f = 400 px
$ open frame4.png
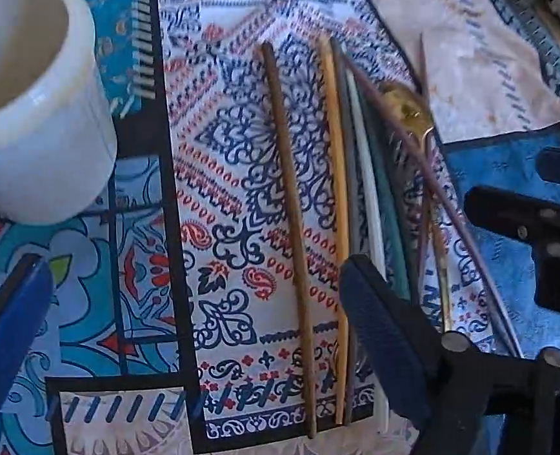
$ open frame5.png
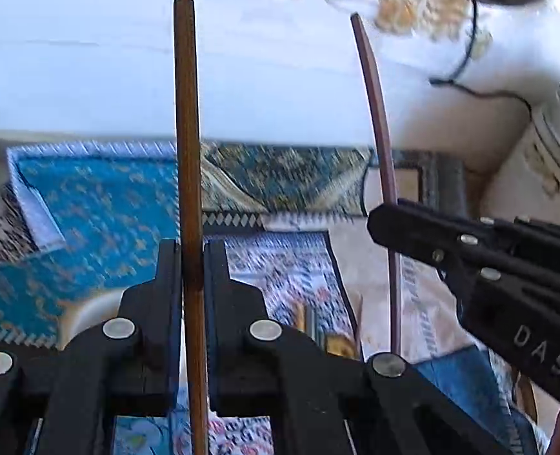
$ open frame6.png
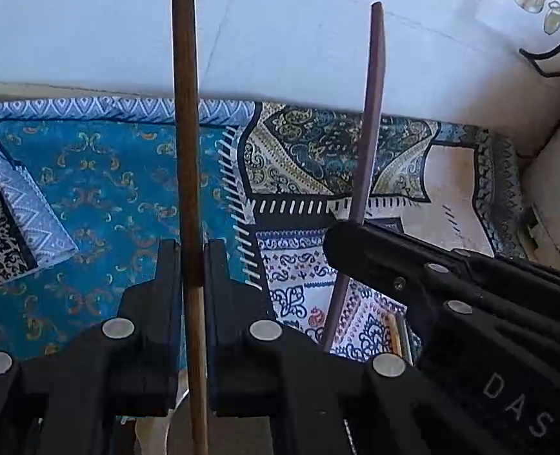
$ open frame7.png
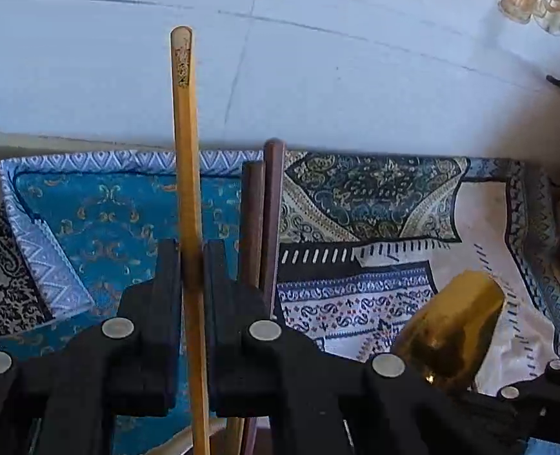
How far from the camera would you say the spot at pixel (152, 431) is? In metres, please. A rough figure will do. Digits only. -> 0.22
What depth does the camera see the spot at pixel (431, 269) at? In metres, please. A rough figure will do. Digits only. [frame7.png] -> 0.39
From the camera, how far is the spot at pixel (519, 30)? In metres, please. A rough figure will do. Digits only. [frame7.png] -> 0.30
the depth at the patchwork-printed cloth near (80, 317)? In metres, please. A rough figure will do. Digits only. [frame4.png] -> 0.17
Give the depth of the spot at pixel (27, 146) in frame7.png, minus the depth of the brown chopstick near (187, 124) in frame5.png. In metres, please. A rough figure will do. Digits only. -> 0.15
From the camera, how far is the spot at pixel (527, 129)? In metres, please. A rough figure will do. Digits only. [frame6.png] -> 0.52
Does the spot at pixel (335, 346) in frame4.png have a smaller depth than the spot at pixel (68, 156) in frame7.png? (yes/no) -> yes
